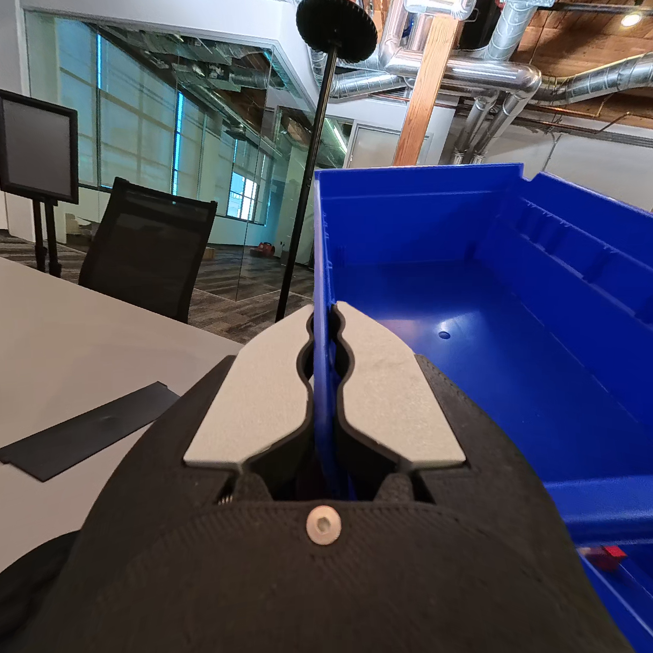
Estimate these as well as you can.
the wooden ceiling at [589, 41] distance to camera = 111.9 in
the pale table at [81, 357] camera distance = 18.9 in
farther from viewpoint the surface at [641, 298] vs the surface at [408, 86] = The surface at [408, 86]
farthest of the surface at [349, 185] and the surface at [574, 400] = The surface at [349, 185]
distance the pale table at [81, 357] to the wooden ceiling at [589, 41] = 189.1 in
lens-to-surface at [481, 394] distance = 7.7 in
